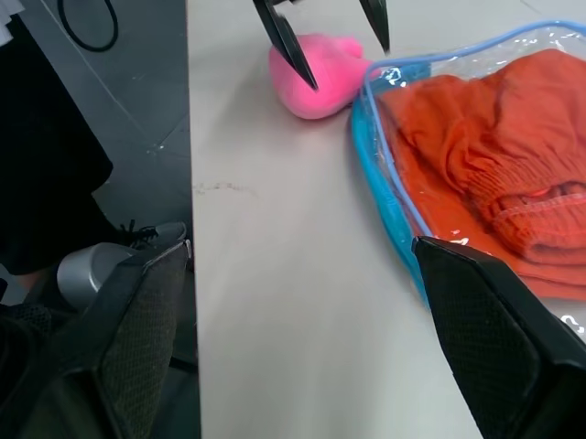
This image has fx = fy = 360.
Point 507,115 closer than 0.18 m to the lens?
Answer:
no
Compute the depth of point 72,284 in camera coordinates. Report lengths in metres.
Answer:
0.373
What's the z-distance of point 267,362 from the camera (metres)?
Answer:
0.203
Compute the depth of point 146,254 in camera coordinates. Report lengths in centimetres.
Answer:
8.3
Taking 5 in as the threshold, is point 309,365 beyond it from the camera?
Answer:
yes
